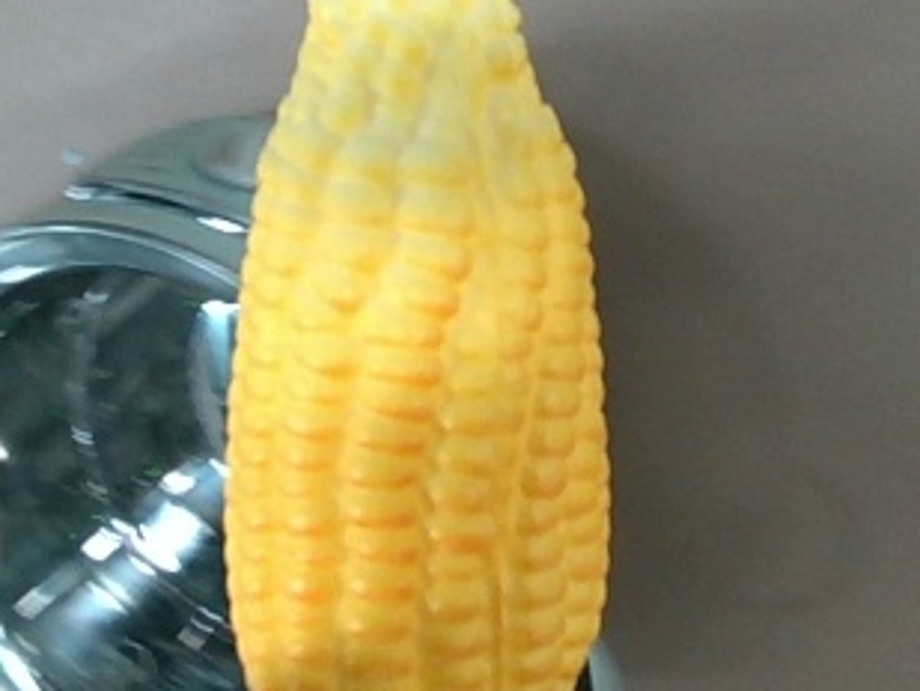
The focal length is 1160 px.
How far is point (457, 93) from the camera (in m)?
0.114
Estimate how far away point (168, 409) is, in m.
0.428
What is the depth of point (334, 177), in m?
0.114
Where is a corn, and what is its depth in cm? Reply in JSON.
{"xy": [418, 433], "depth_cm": 11.1}
